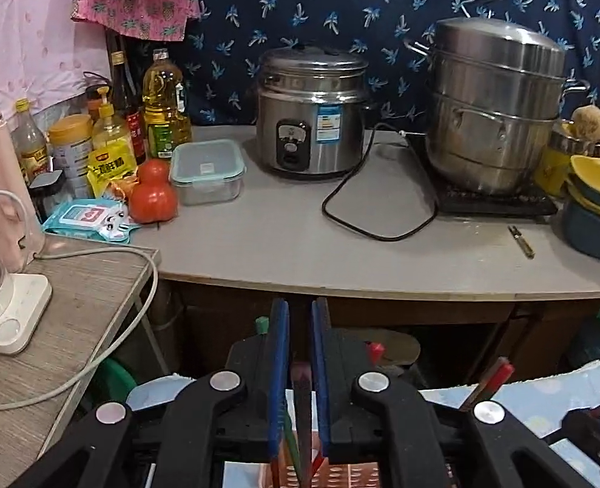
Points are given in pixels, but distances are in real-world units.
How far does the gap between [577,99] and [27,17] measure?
1.38m

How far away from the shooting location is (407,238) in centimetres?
63.3

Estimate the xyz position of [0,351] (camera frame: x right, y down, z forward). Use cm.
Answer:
(-37.7, 14.7, 34.6)

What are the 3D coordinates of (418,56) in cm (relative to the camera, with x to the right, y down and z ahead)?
(31.8, -49.2, 86.5)

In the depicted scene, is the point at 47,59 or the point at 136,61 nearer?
the point at 47,59

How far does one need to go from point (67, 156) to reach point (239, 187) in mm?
372

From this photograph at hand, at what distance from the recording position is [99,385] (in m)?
0.58

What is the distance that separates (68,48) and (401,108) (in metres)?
0.91

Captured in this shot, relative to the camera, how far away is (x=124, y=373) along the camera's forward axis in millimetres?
631

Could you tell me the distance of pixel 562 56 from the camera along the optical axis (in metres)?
0.49

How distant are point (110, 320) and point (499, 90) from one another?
27.23 inches

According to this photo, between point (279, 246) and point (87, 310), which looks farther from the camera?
point (279, 246)

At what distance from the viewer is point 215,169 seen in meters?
0.69

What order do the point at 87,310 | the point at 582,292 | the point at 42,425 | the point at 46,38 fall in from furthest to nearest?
the point at 46,38 > the point at 582,292 > the point at 87,310 > the point at 42,425

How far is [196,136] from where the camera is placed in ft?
3.33

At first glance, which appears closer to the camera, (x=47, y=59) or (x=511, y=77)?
(x=511, y=77)

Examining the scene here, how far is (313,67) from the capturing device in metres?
0.66

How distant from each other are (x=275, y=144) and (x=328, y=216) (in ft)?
0.63

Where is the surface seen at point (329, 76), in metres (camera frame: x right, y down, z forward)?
(0.058, -0.324, 0.671)

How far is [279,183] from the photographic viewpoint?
2.575 feet

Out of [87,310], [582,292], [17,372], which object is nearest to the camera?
[17,372]

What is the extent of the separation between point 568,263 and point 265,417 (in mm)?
705

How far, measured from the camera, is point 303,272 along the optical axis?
56.3 cm
